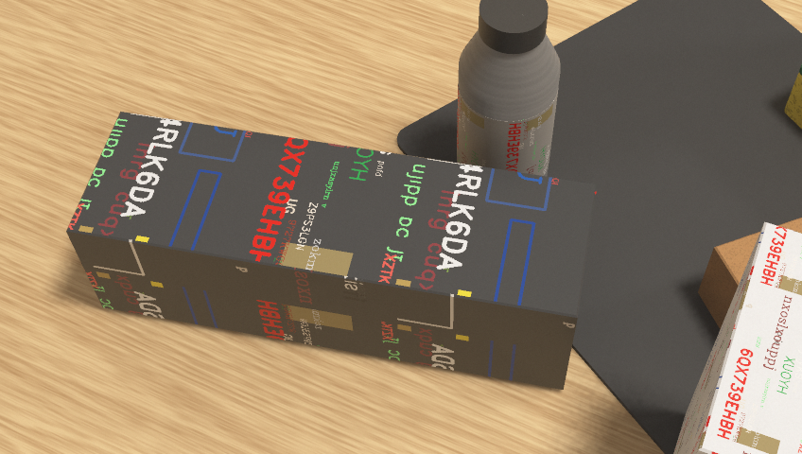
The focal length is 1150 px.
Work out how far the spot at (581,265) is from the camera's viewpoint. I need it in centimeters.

48.5 centimeters.

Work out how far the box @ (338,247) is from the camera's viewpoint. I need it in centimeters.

49.4 centimeters.

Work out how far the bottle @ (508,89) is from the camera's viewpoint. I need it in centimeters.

51.2 centimeters.

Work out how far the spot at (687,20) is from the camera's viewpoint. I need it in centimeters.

65.6 centimeters.

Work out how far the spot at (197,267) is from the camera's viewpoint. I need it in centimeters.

50.5 centimeters.

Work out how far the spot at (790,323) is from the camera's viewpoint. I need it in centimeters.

37.0 centimeters.

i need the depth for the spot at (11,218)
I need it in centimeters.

59.5 centimeters.

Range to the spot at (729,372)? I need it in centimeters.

36.1 centimeters.

